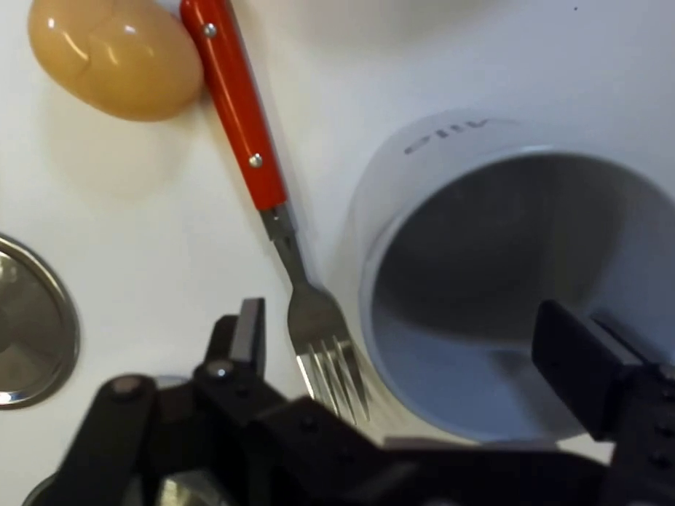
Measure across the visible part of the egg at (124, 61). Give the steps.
True span: about 5.6 cm
Endpoints: (37, 61), (200, 61)
Span in pixels = 200 - 37 = 163 px
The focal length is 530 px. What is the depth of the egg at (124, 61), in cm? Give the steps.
Distance = focal length * true span / span in pixels = 530 * 5.6 / 163 = 18.2 cm
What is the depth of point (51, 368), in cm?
26.9
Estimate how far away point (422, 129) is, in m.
0.207
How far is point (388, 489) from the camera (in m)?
0.077
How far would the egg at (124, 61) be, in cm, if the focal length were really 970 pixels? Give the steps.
Distance = focal length * true span / span in pixels = 970 * 5.6 / 163 = 33.3 cm
